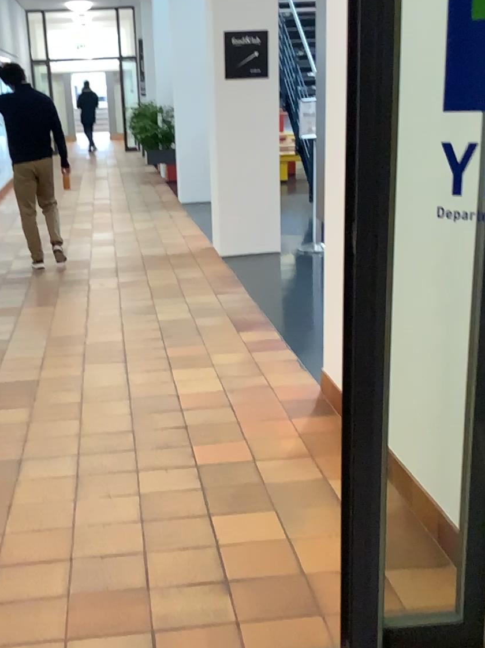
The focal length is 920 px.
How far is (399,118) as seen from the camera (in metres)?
3.14

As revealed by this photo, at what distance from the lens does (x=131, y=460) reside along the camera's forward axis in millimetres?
3915

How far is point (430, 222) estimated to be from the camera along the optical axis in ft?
10.6

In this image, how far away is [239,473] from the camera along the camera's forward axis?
3.76m

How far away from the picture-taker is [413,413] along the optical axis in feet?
11.2

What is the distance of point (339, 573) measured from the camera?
2.36m

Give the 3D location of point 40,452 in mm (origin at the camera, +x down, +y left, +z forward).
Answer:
(570, 900, 4047)

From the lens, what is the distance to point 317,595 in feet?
9.22

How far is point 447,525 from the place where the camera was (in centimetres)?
321

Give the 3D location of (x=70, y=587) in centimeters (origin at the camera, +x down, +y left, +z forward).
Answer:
(84, 55, 288)

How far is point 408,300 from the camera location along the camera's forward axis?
3.34m
